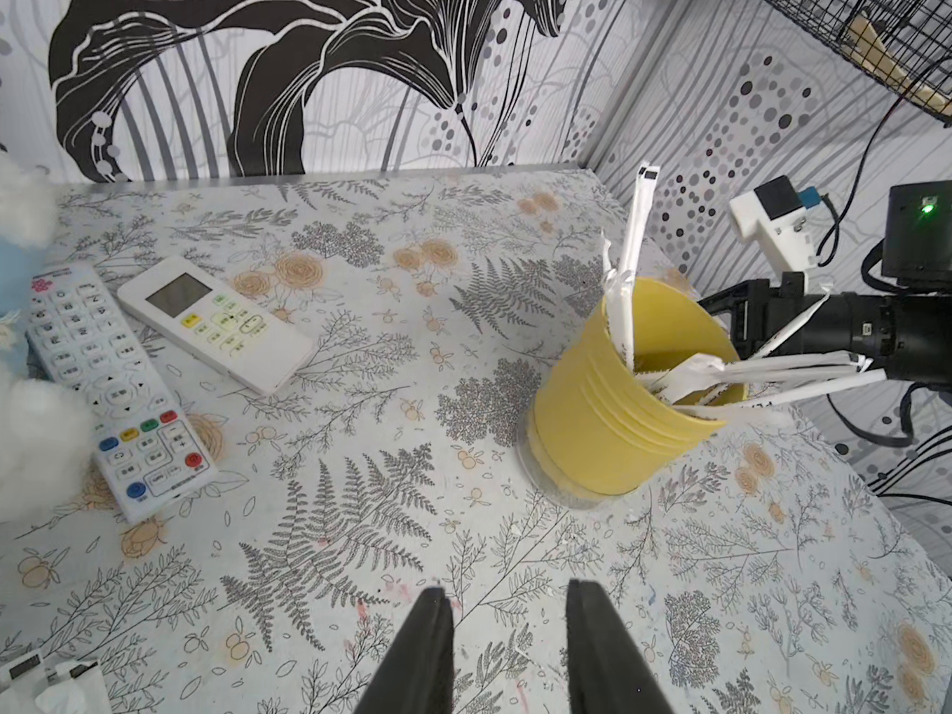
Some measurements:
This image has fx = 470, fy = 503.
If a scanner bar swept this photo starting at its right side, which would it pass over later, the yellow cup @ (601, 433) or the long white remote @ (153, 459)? the long white remote
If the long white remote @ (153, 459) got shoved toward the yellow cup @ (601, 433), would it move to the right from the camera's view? yes
